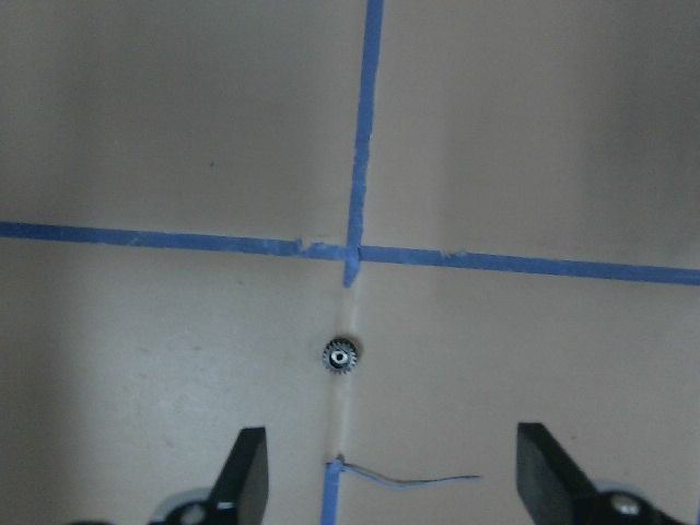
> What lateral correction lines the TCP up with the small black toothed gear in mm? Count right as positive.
-19
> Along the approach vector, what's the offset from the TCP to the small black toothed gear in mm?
167
